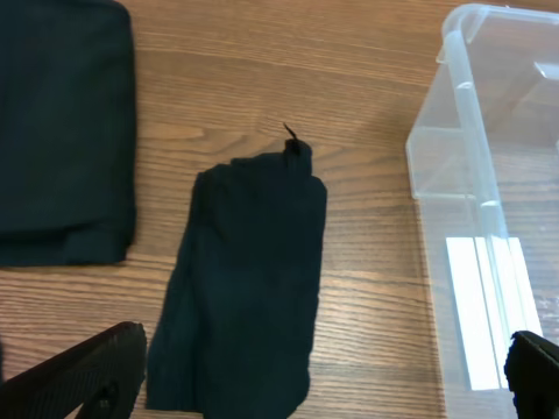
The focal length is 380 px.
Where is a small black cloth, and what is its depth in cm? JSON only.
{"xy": [232, 345], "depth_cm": 24.6}
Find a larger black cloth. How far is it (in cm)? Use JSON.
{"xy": [42, 65], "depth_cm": 29.3}
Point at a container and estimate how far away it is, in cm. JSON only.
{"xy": [552, 141], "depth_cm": 38.4}
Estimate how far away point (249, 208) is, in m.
0.284
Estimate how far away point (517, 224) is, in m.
0.358
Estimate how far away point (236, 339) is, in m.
0.247
